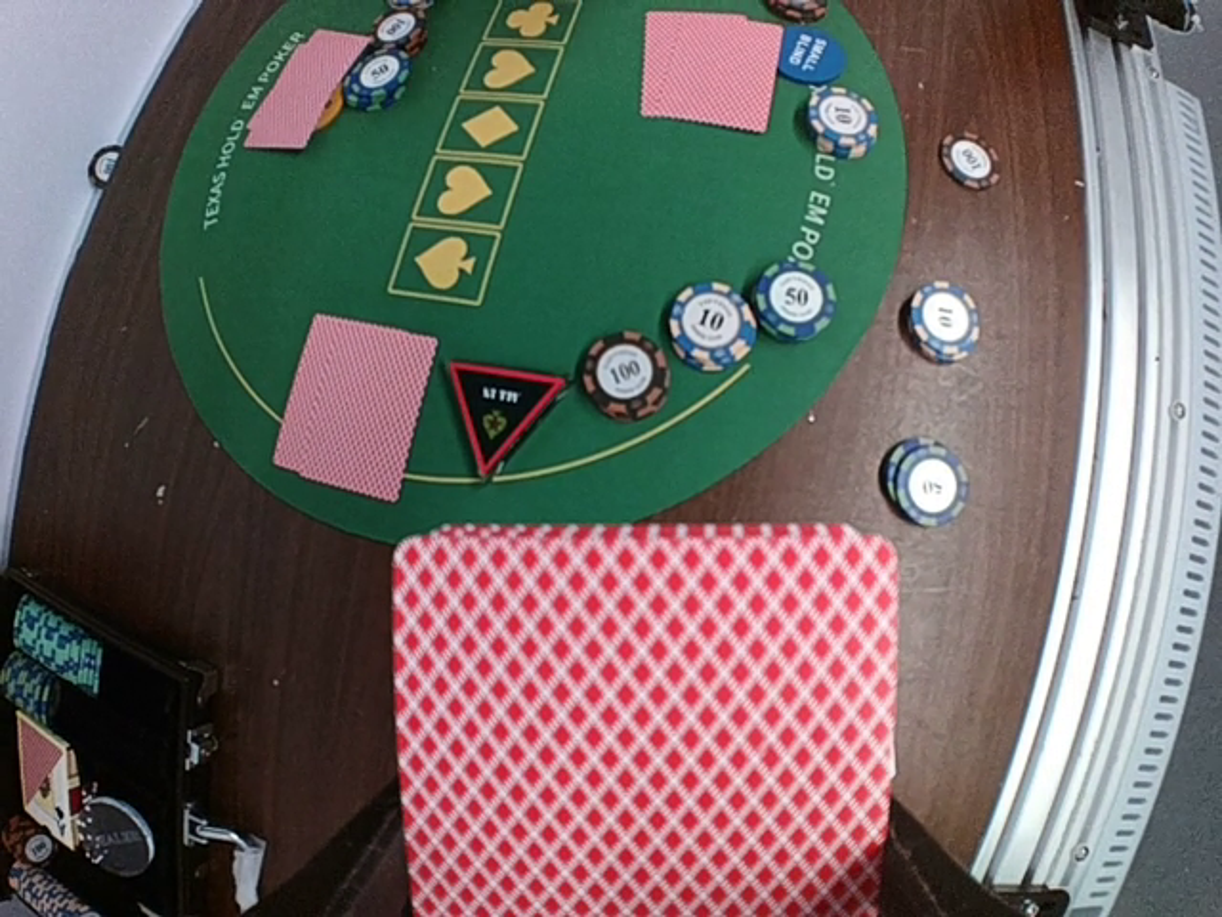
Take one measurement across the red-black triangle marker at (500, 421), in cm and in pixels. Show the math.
True size ≈ 5.0 cm
Endpoints: (494, 472), (508, 370)
Size in pixels = sqrt((508 - 494)^2 + (472 - 370)^2) = 103 px
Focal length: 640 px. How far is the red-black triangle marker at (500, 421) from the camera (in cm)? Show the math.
Depth = focal length * true size / size in pixels = 640 * 5.0 / 103 = 31.1 cm
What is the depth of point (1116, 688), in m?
0.284
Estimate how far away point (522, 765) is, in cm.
7.3
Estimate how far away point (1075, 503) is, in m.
0.297
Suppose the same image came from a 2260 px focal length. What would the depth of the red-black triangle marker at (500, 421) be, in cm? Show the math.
Depth = focal length * true size / size in pixels = 2260 * 5.0 / 103 = 109.7 cm
